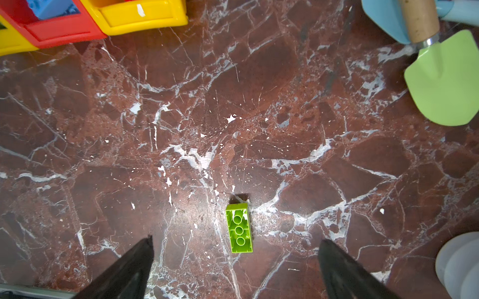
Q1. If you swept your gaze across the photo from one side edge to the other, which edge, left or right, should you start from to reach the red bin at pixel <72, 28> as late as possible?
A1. Right

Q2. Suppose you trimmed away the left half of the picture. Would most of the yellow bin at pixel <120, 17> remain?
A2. No

